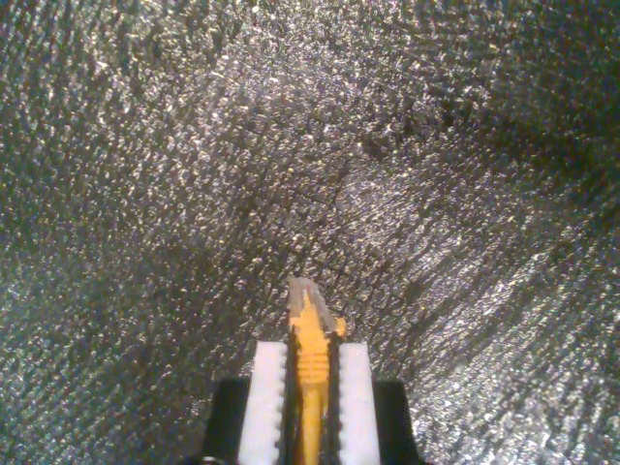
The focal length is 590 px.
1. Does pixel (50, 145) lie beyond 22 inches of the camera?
no
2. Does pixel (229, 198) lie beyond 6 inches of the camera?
yes
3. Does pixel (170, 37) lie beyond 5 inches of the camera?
yes
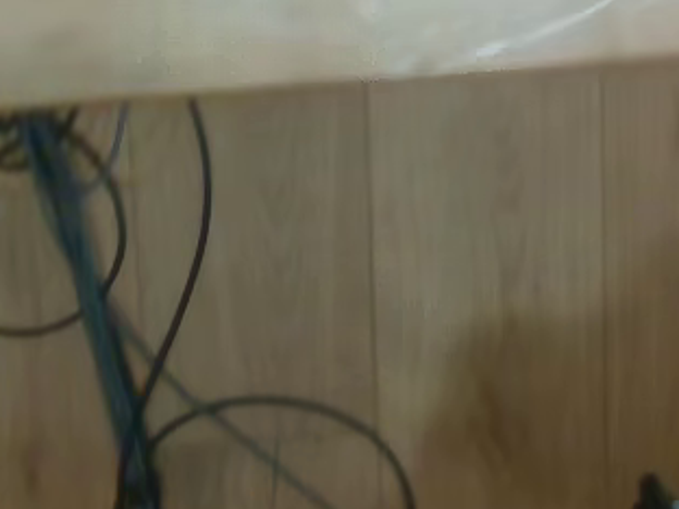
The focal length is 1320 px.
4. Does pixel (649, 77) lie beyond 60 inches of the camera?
no
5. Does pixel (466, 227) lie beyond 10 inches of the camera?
yes
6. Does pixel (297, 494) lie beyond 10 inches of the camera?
yes
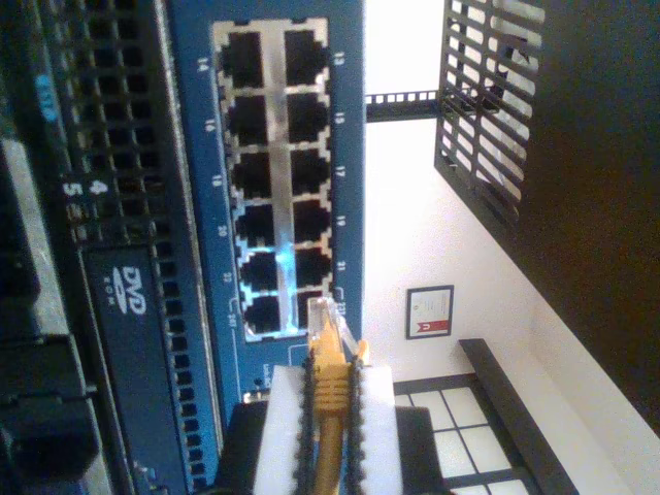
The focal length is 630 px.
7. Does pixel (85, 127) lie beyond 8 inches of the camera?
no
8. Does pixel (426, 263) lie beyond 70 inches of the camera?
yes
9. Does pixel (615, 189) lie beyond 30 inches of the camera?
no
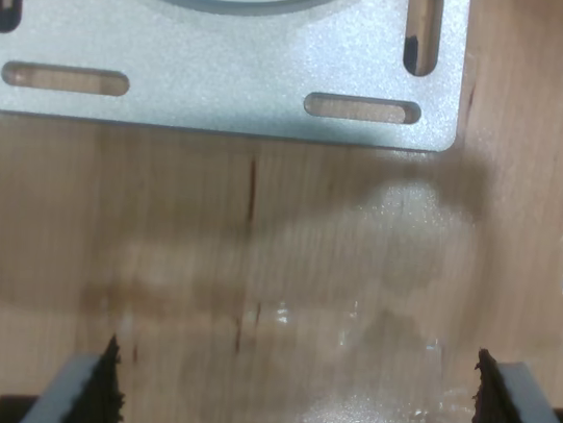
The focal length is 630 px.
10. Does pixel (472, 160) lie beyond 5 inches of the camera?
yes
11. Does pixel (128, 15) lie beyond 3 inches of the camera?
yes
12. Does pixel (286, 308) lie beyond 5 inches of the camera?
yes
